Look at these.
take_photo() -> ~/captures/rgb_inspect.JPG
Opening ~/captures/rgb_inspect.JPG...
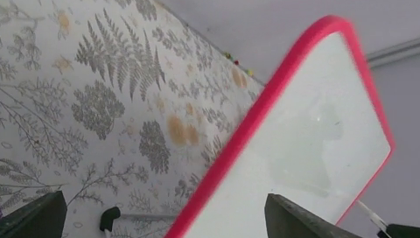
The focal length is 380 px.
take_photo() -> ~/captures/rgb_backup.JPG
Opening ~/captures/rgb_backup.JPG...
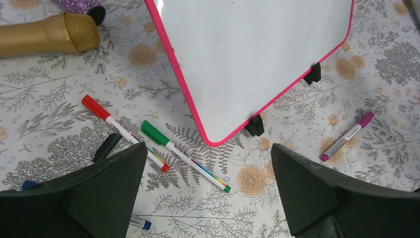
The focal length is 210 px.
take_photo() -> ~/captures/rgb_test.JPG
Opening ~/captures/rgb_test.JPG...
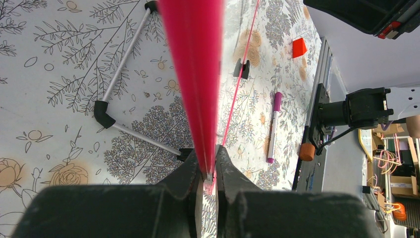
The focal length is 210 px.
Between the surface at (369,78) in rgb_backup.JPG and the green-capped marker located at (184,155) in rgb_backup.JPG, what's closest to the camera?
green-capped marker located at (184,155) in rgb_backup.JPG
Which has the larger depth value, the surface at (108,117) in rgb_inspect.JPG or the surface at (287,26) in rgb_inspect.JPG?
surface at (287,26) in rgb_inspect.JPG
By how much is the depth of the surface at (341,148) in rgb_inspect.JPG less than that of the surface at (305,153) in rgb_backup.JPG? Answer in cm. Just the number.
6.2
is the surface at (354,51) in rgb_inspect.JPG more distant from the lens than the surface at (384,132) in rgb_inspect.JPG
No
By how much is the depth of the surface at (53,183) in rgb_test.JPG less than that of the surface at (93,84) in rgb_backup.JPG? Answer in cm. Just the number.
12.0
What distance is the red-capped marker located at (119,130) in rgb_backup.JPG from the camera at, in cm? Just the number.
26.4
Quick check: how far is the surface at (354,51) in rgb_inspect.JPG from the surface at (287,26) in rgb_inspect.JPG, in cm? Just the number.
52.3
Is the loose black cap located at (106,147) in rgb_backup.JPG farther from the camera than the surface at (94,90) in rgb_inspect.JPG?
No
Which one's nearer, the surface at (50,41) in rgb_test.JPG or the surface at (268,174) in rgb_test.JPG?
surface at (50,41) in rgb_test.JPG
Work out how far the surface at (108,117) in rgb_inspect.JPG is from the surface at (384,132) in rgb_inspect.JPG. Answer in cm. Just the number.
24.8
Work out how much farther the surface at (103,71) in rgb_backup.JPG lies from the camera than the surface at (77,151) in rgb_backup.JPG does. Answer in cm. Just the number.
3.9
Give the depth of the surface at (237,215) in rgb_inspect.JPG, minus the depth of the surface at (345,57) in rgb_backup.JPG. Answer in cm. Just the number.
-21.9
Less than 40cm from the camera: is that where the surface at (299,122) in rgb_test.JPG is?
No
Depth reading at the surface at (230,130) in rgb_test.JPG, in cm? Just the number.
31.8
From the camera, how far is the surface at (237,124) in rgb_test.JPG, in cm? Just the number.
32.9
